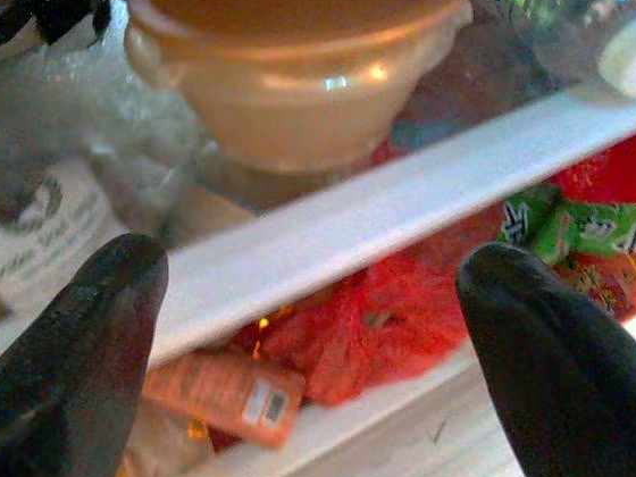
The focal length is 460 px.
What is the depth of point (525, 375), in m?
0.076
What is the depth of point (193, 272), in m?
0.151
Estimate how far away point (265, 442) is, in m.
0.297
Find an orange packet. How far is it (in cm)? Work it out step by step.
Pixel: (244, 396)
Opposite edges: (211, 425), (237, 353)
Size in pixels = sqrt((237 - 211)^2 + (425 - 353)^2) = 77 px
Actual size ≈ 5.0 cm
Distance = focal length * actual size / size in pixels = 460 * 5.0 / 77 = 29.9 cm
